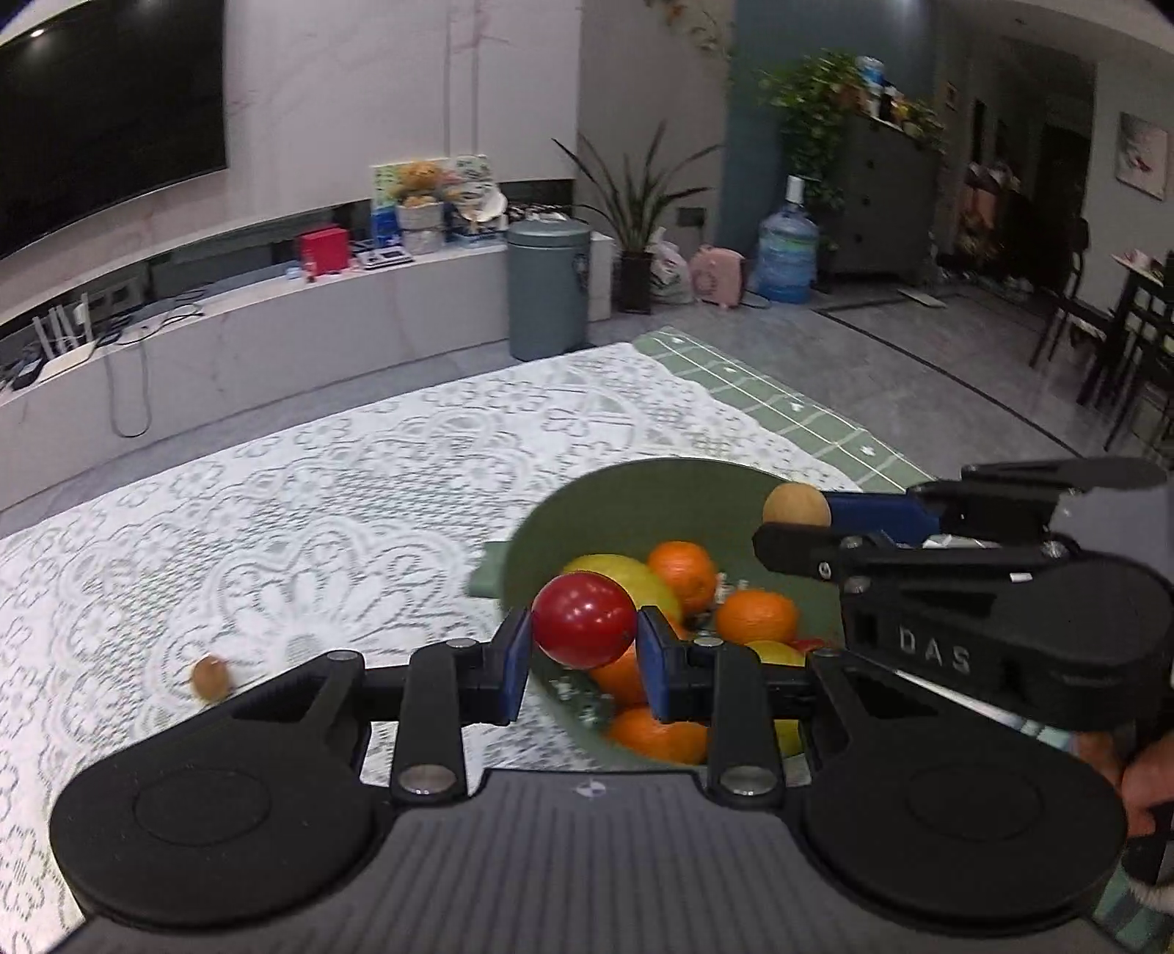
### Starting at the red round fruit at <580, 617> in the picture, which direction, right or left, leads horizontally to the small brown fruit at <792, 501>?
right

### To push the small brown fruit at <792, 501> off the farther of the photo's left and right edges, which side of it do I poke, left or right?
right

